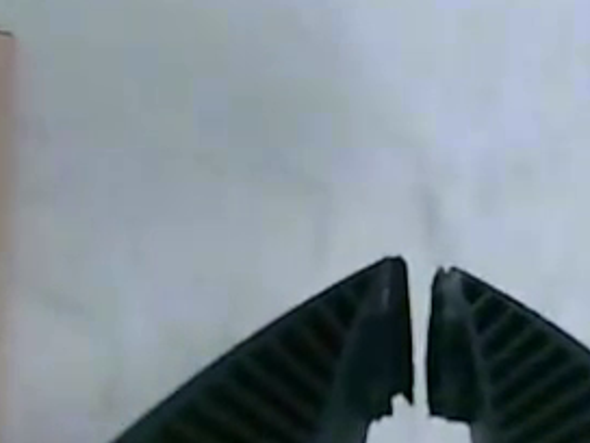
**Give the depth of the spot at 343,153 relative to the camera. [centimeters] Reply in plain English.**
From the viewpoint of this photo, the spot at 343,153 is 16.6 cm away.

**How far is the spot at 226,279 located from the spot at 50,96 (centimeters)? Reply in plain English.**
The spot at 226,279 and the spot at 50,96 sit about 4.3 cm from each other.

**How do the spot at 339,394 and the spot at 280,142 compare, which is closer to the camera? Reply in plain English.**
In this photo, of the spot at 339,394 and the spot at 280,142, the one closer to the camera is the spot at 339,394.

